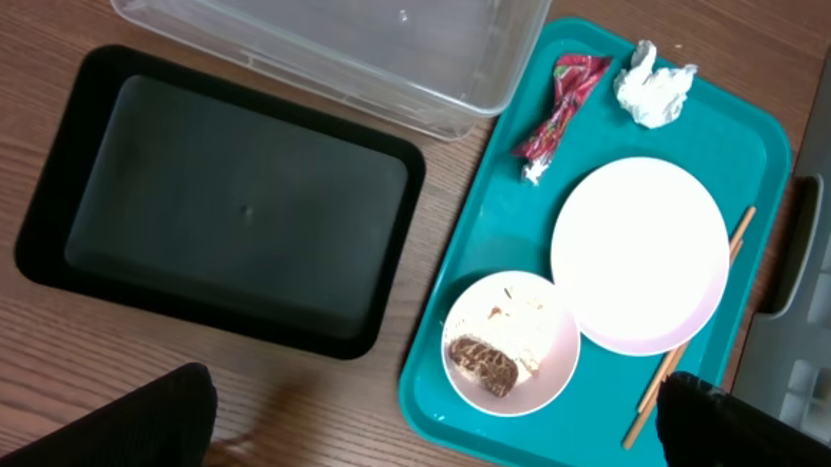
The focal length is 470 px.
**Question:** A vertical line starts at the photo's centre and slides sideways. To cross the plate seen at (x=639, y=239) before reaching a side edge, which way should it slide, right or left? Answer in JSON.
**Answer:** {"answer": "right"}

**Question:** In the camera image, if the gripper moves a little to the right, is it moving away from or toward the white tissue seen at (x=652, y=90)? Answer in JSON.
**Answer:** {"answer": "toward"}

**Question:** Should a person facing the camera turn right to look at the white tissue? Answer in JSON.
**Answer:** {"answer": "no"}

**Question:** Of right or left, which half of the picture contains the bowl seen at (x=556, y=337)? Answer in JSON.
**Answer:** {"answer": "right"}

